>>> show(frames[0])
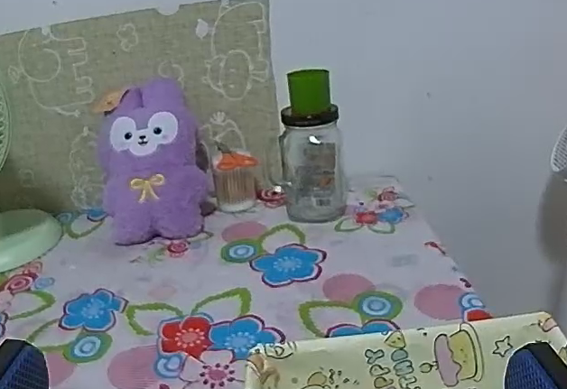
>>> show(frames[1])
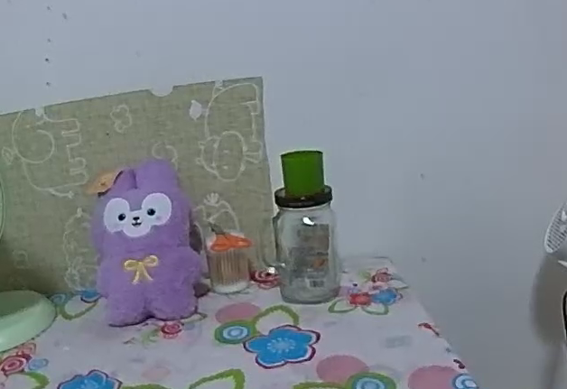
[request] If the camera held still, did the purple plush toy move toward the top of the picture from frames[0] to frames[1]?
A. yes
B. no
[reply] B. no
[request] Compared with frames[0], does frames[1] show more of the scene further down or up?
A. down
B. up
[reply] B. up
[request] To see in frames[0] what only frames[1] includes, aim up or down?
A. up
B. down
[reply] A. up
